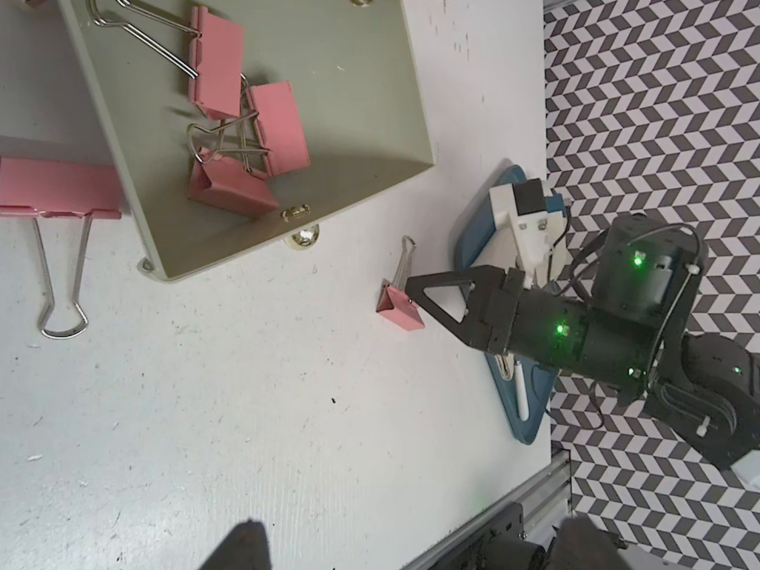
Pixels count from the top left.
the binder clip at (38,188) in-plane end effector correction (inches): left 6.4, up 0.3
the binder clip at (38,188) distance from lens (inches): 9.1
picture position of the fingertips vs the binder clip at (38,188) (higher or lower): lower
